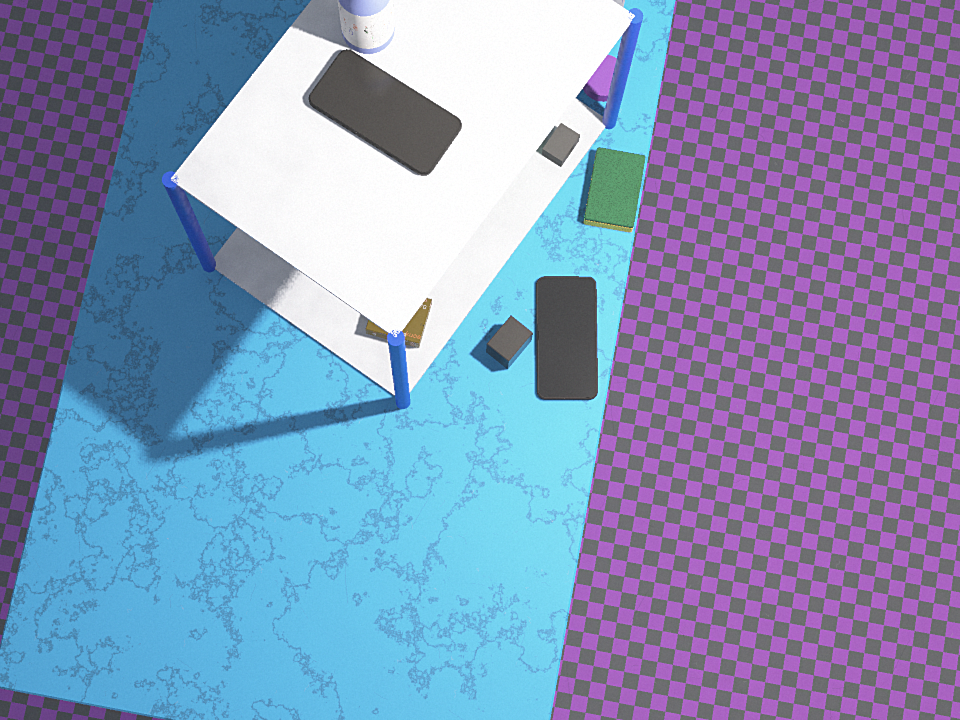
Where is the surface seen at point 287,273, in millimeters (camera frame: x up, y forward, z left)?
(100, 2223, 223)

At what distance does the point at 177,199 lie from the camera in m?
1.95

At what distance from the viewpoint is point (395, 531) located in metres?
2.17

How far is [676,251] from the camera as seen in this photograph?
300.1 centimetres

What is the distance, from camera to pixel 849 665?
286.6 cm

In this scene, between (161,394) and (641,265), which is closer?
(161,394)

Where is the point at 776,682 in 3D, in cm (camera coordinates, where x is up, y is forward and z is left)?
(-48.1, 285.8, -44.2)

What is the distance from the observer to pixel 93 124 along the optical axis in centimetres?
303.0

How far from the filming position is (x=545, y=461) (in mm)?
2186

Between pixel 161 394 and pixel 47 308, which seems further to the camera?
pixel 47 308

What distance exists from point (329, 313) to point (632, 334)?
2.827ft

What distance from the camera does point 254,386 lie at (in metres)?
2.20

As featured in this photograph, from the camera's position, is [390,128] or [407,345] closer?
[390,128]

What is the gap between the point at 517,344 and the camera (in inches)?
85.41

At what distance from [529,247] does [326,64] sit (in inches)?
15.87

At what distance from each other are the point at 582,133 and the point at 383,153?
1.348 feet

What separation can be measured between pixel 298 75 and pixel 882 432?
1346 millimetres
